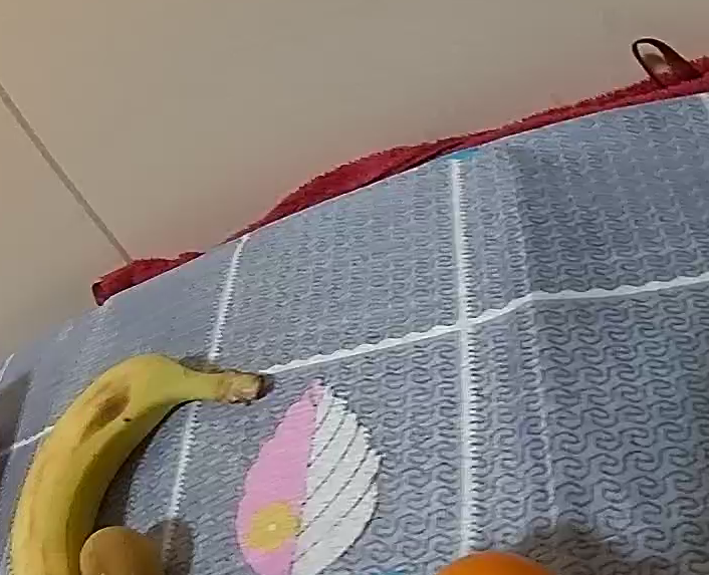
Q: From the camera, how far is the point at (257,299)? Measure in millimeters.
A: ~254 millimeters
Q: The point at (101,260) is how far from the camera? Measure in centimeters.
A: ~36.5 centimeters
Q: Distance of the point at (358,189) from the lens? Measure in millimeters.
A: ~273 millimeters
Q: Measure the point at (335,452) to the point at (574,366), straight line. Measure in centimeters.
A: ~7.3 centimeters
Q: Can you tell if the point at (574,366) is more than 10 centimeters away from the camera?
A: yes
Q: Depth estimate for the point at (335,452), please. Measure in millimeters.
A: ~177 millimeters
